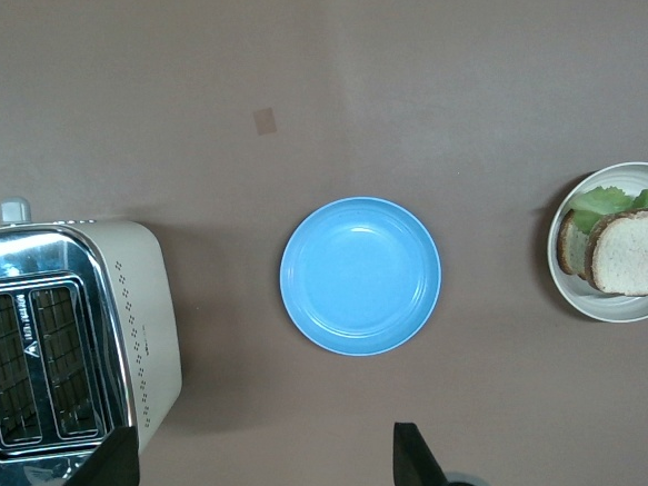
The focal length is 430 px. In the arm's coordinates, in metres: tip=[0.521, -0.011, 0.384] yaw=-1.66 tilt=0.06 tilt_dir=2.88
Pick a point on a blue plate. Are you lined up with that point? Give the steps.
Blue plate: pixel (360, 270)
Where the gripper would land: (290, 275)
Error right in the image ≈ 0.088 m
Error up in the image ≈ 0.002 m
Image right, in the arm's axes = (cos(yaw), sin(yaw)) = (cos(-1.66), sin(-1.66)) = (-0.089, -0.996)
Image up, in the arm's axes = (-sin(yaw), cos(yaw)) = (0.996, -0.089)
Move = error right × image right + error up × image up = 0.088 × (-0.089, -0.996) + 0.002 × (0.996, -0.089) = (-0.006, -0.088) m
Target = tip + move = (0.521, -0.011) + (-0.006, -0.088) = (0.515, -0.099) m
Length of the move = √((-0.006)² + (-0.088)²) = 0.088 m
Lined up (within 0.02 m)? 0.088 ≥ 0.02, so no
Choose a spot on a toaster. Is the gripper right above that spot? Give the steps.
Toaster: pixel (59, 320)
Where the gripper would land: (290, 275)
Error right in the image ≈ -0.212 m
Error up in the image ≈ -0.015 m
Image right, in the arm's axes = (cos(yaw), sin(yaw)) = (cos(-1.66), sin(-1.66)) = (-0.089, -0.996)
Image up, in the arm's axes = (-sin(yaw), cos(yaw)) = (0.996, -0.089)
Move = error right × image right + error up × image up = -0.212 × (-0.089, -0.996) + (-0.015) × (0.996, -0.089) = (0.004, 0.212) m
Target = tip + move = (0.521, -0.011) + (0.004, 0.212) = (0.525, 0.201) m
Length of the move = √(0.004² + 0.212²) = 0.212 m
Lined up (within 0.02 m)? 0.212 ≥ 0.02, so no
